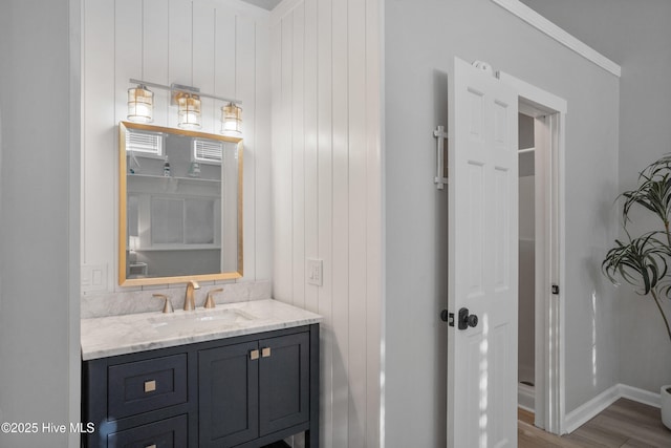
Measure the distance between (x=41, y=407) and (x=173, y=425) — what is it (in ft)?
2.36

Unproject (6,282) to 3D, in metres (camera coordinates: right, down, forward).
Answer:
(-0.72, 0.13, 0.89)

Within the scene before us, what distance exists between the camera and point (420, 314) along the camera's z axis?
1.80 meters

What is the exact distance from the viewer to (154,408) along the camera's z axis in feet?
4.96

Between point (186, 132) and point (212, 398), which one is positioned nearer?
point (212, 398)

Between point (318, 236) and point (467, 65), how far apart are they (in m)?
1.04

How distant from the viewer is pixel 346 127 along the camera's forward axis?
72.0 inches

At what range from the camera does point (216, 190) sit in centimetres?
226

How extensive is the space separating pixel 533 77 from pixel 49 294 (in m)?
2.58

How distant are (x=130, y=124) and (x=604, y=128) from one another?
3.26 metres

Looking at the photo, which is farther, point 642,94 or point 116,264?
point 642,94

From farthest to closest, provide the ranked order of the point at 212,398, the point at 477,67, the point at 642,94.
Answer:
1. the point at 642,94
2. the point at 477,67
3. the point at 212,398

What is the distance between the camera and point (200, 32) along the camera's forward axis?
2.23 m

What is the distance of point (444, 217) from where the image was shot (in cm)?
191

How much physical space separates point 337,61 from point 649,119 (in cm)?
266

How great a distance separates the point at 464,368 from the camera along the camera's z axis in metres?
1.79

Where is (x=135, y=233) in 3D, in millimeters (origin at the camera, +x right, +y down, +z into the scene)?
(-1004, 47, 2029)

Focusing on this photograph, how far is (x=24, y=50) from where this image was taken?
908mm

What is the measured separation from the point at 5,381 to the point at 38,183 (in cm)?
44

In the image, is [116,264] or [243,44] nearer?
[116,264]

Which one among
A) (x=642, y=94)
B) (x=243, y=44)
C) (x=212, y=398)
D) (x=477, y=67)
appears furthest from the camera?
(x=642, y=94)

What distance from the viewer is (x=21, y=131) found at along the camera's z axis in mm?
905

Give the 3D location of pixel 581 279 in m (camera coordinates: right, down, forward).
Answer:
(1.70, 0.39, 2.80)
